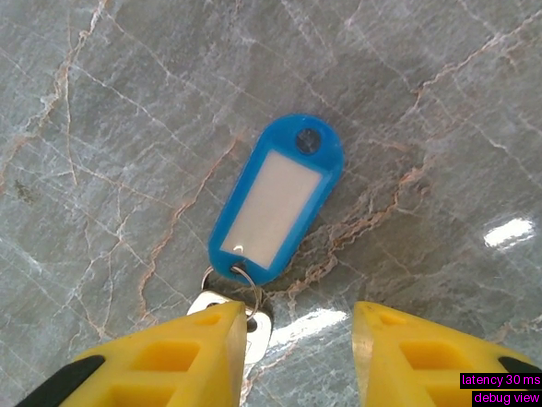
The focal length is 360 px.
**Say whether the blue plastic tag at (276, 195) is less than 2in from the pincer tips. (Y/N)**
Y.

